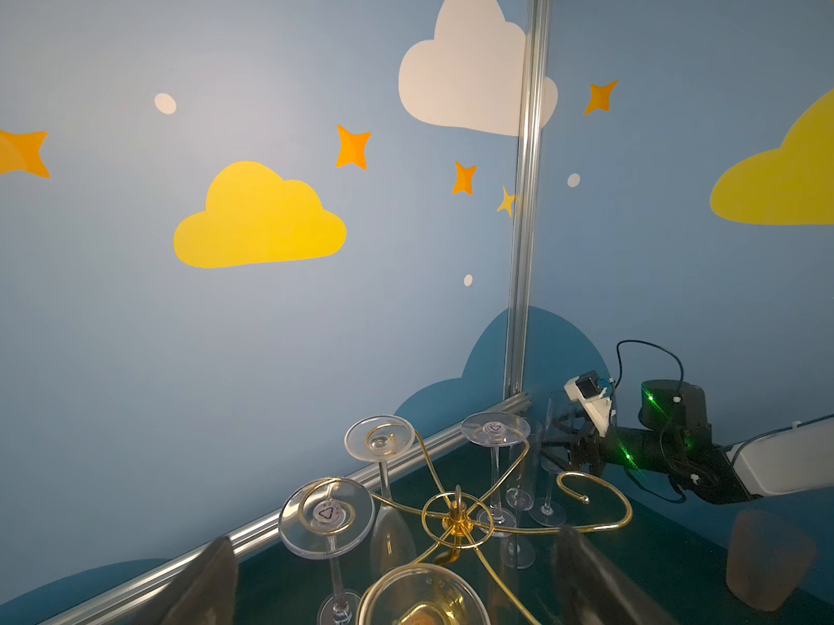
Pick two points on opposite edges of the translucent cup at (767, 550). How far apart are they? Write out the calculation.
True size ≈ 12.8 cm
Edge pixels: (736, 597), (787, 521)
Apparent size = √((787 - 736)² + (597 - 521)²) = 92 px
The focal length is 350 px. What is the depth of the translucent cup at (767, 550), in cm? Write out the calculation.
Distance = focal length × true size / apparent size = 350 × 12.8 / 92 = 48.7 cm
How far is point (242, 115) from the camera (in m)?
0.447
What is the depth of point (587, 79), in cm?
63.7
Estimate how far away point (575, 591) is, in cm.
8.3
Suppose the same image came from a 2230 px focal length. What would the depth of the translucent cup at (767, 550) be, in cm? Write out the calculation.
Distance = focal length × true size / apparent size = 2230 × 12.8 / 92 = 310.3 cm
